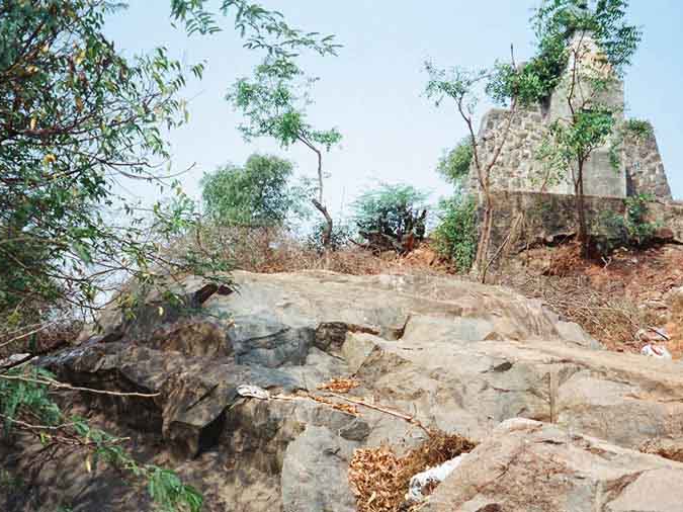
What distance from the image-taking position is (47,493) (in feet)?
14.2

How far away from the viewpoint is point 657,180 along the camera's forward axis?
1529cm

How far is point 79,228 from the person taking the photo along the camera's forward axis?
3.74 metres

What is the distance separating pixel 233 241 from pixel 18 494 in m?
4.99

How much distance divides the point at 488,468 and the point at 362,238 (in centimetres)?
990

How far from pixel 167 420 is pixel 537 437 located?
98.5 inches

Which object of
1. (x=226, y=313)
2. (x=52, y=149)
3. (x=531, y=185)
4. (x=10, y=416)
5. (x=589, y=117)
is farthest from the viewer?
(x=531, y=185)

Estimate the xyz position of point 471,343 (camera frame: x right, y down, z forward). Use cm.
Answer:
(103, 69, 516)

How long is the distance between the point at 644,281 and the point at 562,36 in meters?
4.88

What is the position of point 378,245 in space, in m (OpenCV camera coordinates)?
(0.73, -0.20, 12.60)

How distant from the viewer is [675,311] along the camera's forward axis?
8970 mm

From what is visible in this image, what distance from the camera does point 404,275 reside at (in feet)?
23.5

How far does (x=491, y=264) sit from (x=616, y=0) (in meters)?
5.12

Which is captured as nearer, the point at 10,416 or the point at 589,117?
the point at 10,416

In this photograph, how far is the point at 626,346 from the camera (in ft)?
26.4

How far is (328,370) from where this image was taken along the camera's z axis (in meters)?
4.90

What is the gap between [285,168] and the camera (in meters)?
15.3

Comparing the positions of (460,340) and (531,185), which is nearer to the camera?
(460,340)

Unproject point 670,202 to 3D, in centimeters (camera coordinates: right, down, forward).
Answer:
(586, -95, 1155)

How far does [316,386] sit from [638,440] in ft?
6.82

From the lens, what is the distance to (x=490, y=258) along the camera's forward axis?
10.8 meters

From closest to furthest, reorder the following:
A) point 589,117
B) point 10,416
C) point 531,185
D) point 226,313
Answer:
point 10,416 → point 226,313 → point 589,117 → point 531,185

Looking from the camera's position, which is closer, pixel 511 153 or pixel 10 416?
pixel 10 416
